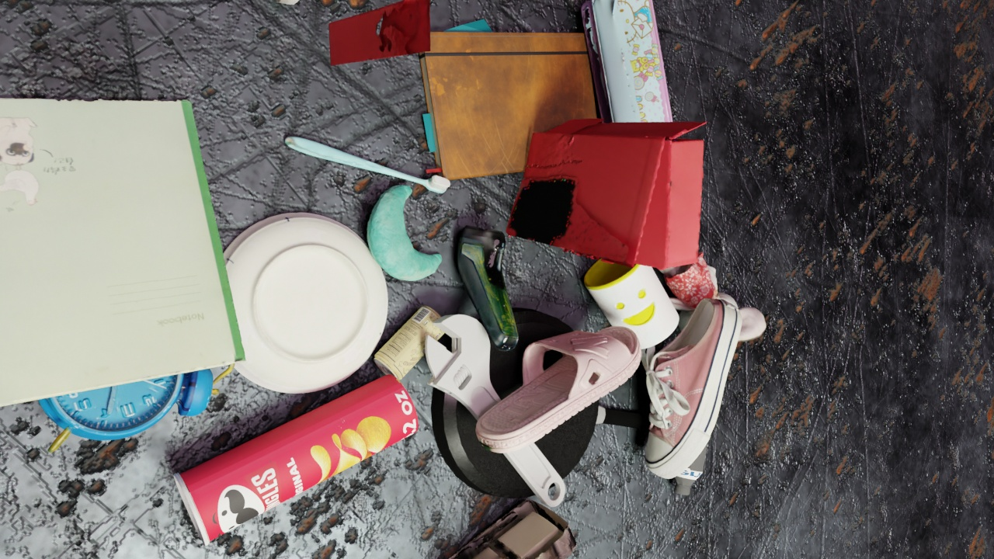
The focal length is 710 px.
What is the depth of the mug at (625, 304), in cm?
90.2
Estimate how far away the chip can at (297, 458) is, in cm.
68.6
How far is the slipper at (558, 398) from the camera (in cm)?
78.0
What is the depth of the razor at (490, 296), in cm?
78.1
